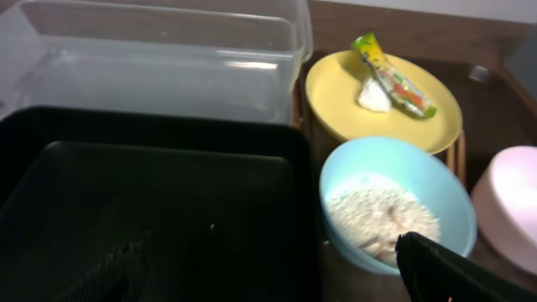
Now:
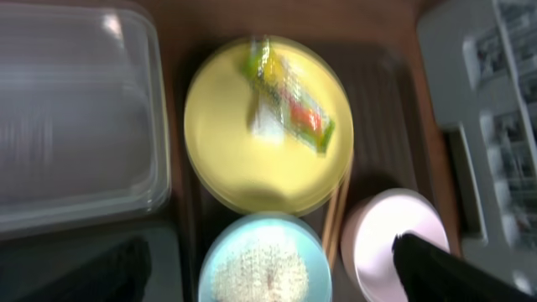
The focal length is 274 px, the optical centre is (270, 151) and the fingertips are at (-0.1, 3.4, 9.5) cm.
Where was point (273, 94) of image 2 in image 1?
[377, 71]
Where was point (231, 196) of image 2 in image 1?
[344, 133]
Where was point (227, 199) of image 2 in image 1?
[341, 133]
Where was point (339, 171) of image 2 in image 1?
[451, 134]
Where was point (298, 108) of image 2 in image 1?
[400, 85]
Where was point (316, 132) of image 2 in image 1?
[420, 107]
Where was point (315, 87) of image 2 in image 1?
[414, 82]
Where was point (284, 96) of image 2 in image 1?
[387, 75]
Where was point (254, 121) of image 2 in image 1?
[362, 92]
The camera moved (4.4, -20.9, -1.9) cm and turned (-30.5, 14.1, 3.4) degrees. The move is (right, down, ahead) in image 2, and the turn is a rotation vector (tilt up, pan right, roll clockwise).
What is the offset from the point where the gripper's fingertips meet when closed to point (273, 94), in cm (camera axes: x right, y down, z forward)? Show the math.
In image 1: (377, 71)
Lens distortion: small
Corrected for the turn = (377, 71) rotated by (30.5, -14.1, -3.4) degrees = (317, -132)
Shift in y = -132 - 94 = -226 px
Pixels from centre = -132 - 151 = -283 px
Depth = (focal length * move down - pixels from centre * move ahead) / shift = (274 * (-20.9) - (-283) * (-1.9)) / (-226) = (-5726.6 - 537.7) / (-226) = -6264.3 / (-226) = 27.7 cm
Right of the camera ~ 0.2 cm
Down from the camera ~ -5.9 cm
From the fingertips = (right, down, depth) - fingertips = (0.2, -5.9, 27.7) - (-0.1, 3.4, 9.5) = (0.3, -9.3, 18.2) cm
Is that point where the fingertips would close? no
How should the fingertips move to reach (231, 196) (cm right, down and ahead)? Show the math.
In image 1: (344, 133)
Lens distortion: small
Corrected for the turn = (344, 133) rotated by (30.5, -14.1, -3.4) degrees = (275, -35)
Shift in y = -35 - 196 = -231 px
Pixels from centre = -35 - 151 = -186 px
Depth = (focal length * move down - pixels from centre * move ahead) / shift = (274 * (-20.9) - (-186) * (-1.9)) / (-231) = (-5726.6 - 353.4) / (-231) = -6080 / (-231) = 26.3 cm
Right of the camera = (x - centre x) * depth / focal length = (231 - 270) * 26.3 / 274 = -3.7 cm
Down from the camera = (y - centre y) * depth / focal length = (196 - 151) * 26.3 / 274 = 4.3 cm
From the fingertips = (right, down, depth) - fingertips = (-3.7, 4.3, 26.3) - (-0.1, 3.4, 9.5) = (-3.6, 0.9, 16.8) cm
Is that point where the fingertips would close? no
